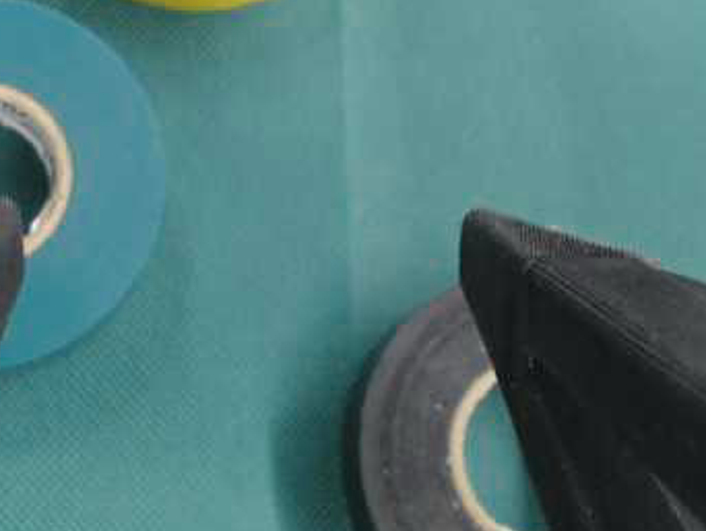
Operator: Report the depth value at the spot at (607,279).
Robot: 12.9 centimetres
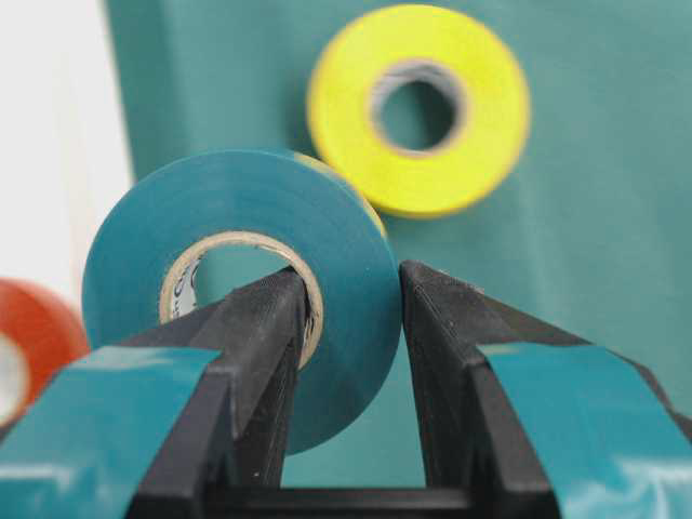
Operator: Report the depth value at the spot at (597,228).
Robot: 25.1 centimetres
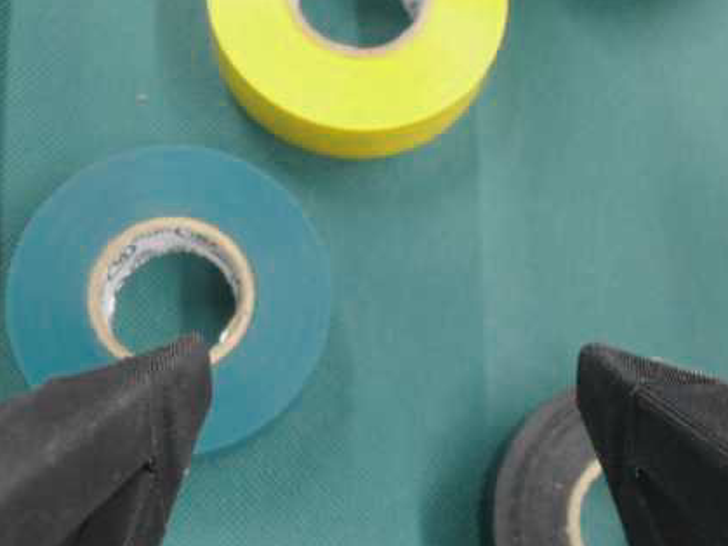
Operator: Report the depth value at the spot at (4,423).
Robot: 12.0 centimetres
